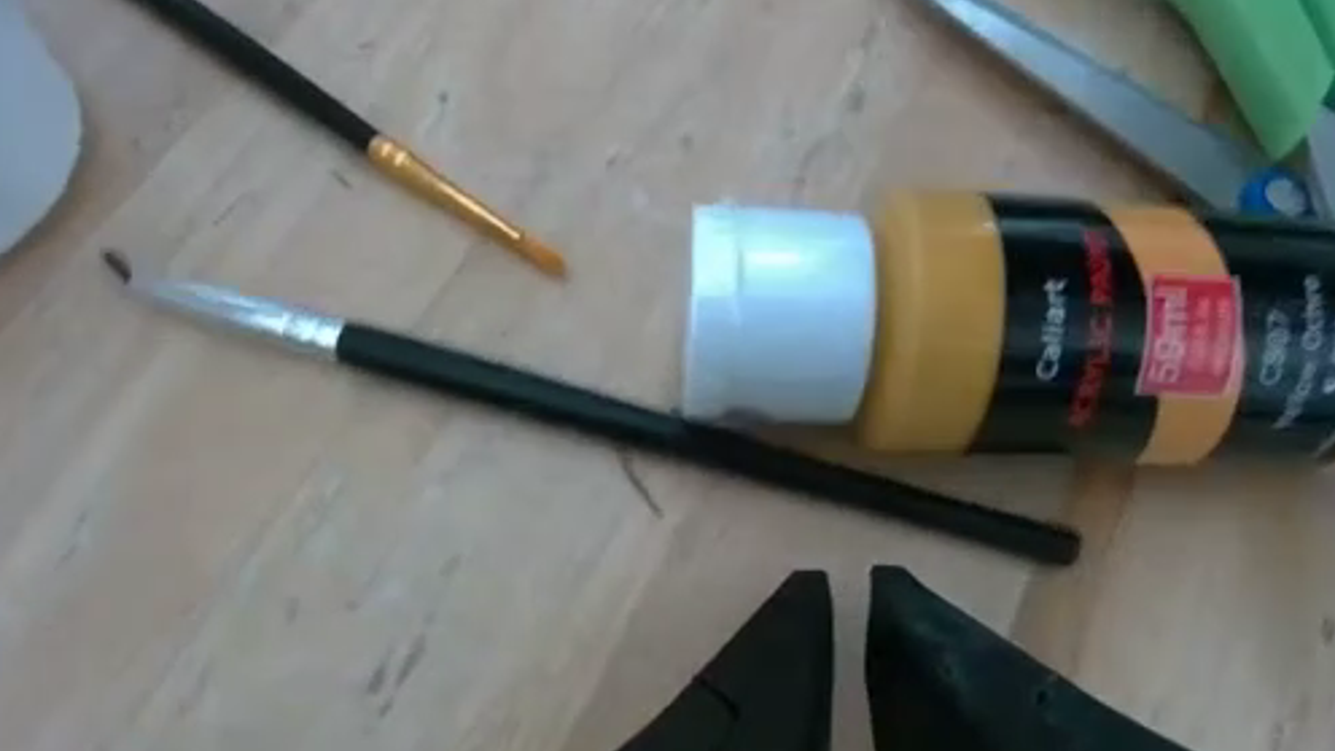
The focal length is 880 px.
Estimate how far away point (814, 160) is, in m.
0.138
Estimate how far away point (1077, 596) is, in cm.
12.0
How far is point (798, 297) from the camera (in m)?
0.101
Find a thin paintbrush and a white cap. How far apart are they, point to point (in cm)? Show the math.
Thin paintbrush: pixel (364, 345), depth: about 11.7 cm
White cap: pixel (784, 262), depth: about 10.2 cm
Difference across the image: about 5.7 cm
Depth difference = 11.7 - 10.2 = 1.5 cm
Distance = sqrt(difference across the image^2 + depth difference^2) = sqrt(5.7^2 + 1.5^2) = 5.9 cm
